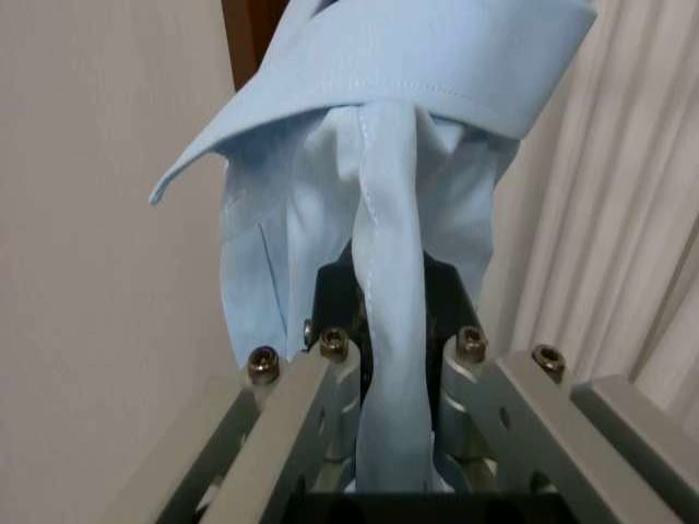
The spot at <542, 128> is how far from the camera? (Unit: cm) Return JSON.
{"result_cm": 49.0}
